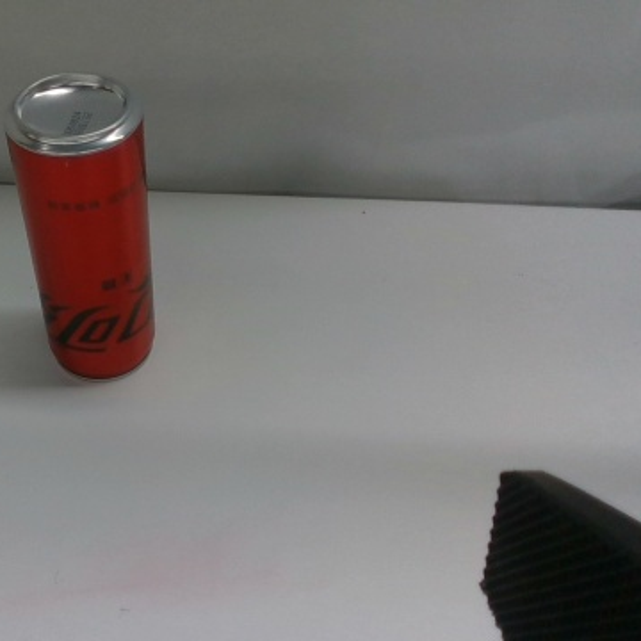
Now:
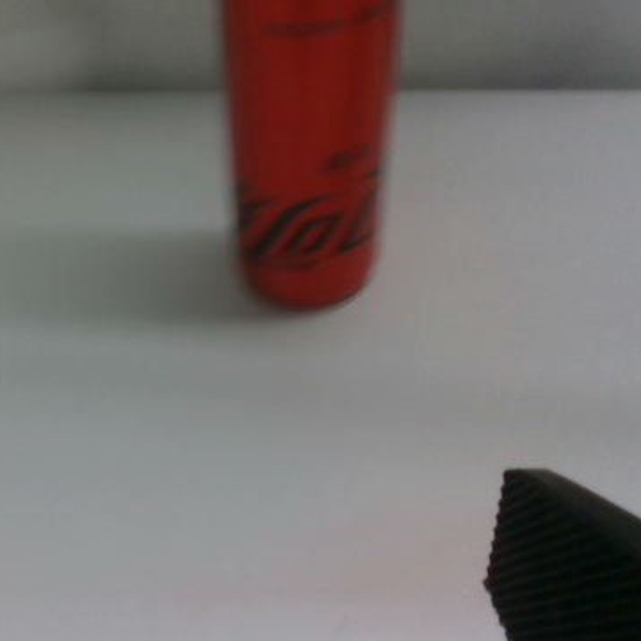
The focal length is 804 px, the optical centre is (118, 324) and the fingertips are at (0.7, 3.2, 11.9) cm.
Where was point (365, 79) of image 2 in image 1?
[124, 234]
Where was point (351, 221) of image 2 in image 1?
[127, 321]
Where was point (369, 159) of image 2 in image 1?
[134, 280]
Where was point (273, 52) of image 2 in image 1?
[57, 218]
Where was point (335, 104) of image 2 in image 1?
[105, 250]
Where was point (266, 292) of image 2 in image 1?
[71, 369]
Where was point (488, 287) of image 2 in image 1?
[231, 360]
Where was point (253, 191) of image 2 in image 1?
[54, 301]
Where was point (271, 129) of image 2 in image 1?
[61, 263]
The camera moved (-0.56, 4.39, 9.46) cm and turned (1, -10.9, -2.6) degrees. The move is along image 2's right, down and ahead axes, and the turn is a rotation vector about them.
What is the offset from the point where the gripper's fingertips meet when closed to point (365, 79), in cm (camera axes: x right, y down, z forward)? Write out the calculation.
Same point in image 1: (124, 234)
Lens distortion: small
With the camera's turn undone = (124, 234) rotated by (-1, 10.9, 2.6) degrees = (283, 250)
Shift in y = 250 - 79 = 171 px
Pixels from centre = 250 - 324 = -74 px
Depth = (focal length * move down - pixels from centre * move ahead) / shift = (804 * 4.39 - (-74) * 9.46) / 171 = (3529.56 - (-700.04)) / 171 = 4229.6 / 171 = 24.7 cm
Right of the camera = (x - centre x) * depth / focal length = (365 - 118) * 24.7 / 804 = 7.6 cm
Down from the camera = (y - centre y) * depth / focal length = (79 - 324) * 24.7 / 804 = -7.5 cm
Offset = (right, down, depth) - fingertips = (7.6, -7.5, 24.7) - (0.7, 3.2, 11.9) = (6.9, -10.7, 12.8) cm
Would closing now pinch that exact spot? no
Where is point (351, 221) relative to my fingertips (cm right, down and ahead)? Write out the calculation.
Same point in image 1: (127, 321)
Lens distortion: small
With the camera's turn undone = (127, 321) rotated by (-1, 10.9, 2.6) degrees = (282, 339)
Shift in y = 339 - 221 = 118 px
Pixels from centre = 339 - 324 = 15 px
Depth = (focal length * move down - pixels from centre * move ahead) / shift = (804 * 4.39 - 15 * 9.46) / 118 = (3529.56 - 141.9) / 118 = 3387.66 / 118 = 28.7 cm
Right of the camera = (x - centre x) * depth / focal length = (351 - 118) * 28.7 / 804 = 8.3 cm
Down from the camera = (y - centre y) * depth / focal length = (221 - 324) * 28.7 / 804 = -3.7 cm
Offset = (right, down, depth) - fingertips = (8.3, -3.7, 28.7) - (0.7, 3.2, 11.9) = (7.6, -6.9, 16.8) cm
Would closing now pinch that exact spot? no
